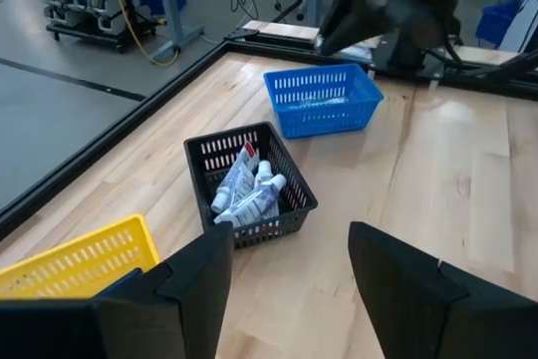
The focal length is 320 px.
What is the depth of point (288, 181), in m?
0.37
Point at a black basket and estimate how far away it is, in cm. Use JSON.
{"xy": [213, 149], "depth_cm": 41.1}
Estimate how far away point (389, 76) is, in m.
0.58
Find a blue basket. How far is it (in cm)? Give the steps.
Position in the image: (322, 94)
Edge pixels: (273, 106), (380, 93)
Apparent span = √((380 - 273)² + (106 - 93)²) = 108 px
Real span ≈ 16.5 cm
Depth = focal length · real span / apparent span = 320 · 16.5 / 108 = 48.9 cm
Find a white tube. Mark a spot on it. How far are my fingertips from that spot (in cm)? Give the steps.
Where the fingertips would meet: pixel (293, 239), depth ≈ 11.0 cm
White tube: pixel (235, 187), depth ≈ 37.6 cm
Ahead = object depth - fingertip depth = 37.6 - 11.0 = 26.6 cm
Right of the fingertips ≈ -4.3 cm
Down from the fingertips ≈ -1.3 cm
Distance = √(ahead² + right² + down²) = √(26.6² + (-4.3)² + (-1.3)²) = 27.0 cm
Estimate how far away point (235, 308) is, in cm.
30.0
